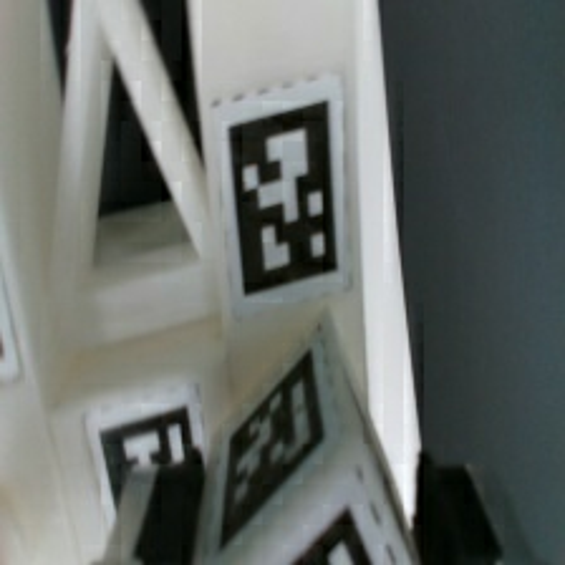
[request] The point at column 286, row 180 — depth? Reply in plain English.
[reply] The estimated depth of the point at column 286, row 180 from the camera is 81 millimetres.
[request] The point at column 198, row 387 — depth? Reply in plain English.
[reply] The estimated depth of the point at column 198, row 387 from the camera is 89 millimetres.
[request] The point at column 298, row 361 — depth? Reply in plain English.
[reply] The estimated depth of the point at column 298, row 361 from the camera is 80 millimetres.
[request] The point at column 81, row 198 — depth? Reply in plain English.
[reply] The estimated depth of the point at column 81, row 198 from the camera is 89 millimetres.
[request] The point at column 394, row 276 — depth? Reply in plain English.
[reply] The estimated depth of the point at column 394, row 276 from the camera is 160 millimetres.
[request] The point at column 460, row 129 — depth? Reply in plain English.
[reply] The estimated depth of the point at column 460, row 129 from the camera is 179 millimetres.
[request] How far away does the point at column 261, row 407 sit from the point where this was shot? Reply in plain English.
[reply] From the viewpoint of this photo, the point at column 261, row 407 is 78 millimetres away.
